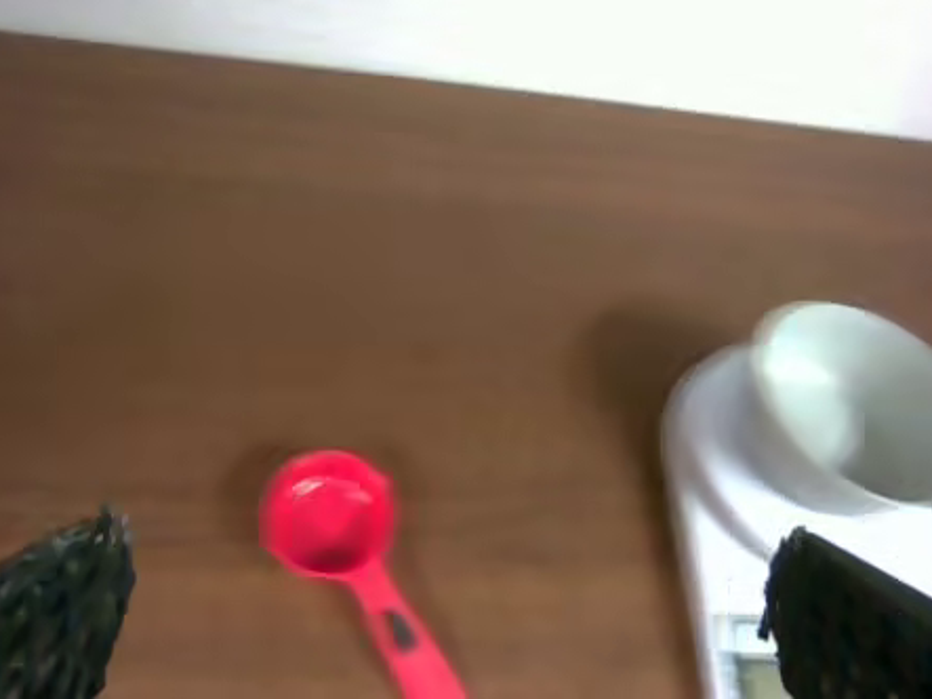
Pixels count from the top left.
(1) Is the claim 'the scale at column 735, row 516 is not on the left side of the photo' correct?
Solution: yes
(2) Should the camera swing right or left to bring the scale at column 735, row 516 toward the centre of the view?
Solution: right
